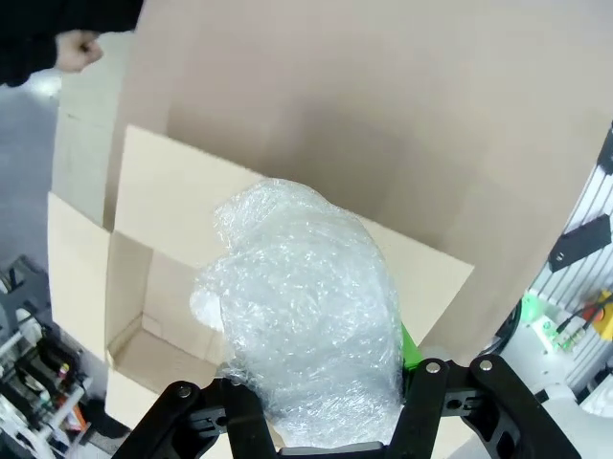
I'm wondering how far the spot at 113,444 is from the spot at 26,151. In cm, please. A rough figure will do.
About 252 cm.
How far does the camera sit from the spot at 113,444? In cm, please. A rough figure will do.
Depth: 236 cm.
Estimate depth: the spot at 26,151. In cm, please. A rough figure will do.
The spot at 26,151 sits about 148 cm away.
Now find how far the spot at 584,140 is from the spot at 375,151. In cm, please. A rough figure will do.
Close to 27 cm.
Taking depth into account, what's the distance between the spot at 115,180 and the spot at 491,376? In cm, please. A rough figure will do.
Just about 49 cm.
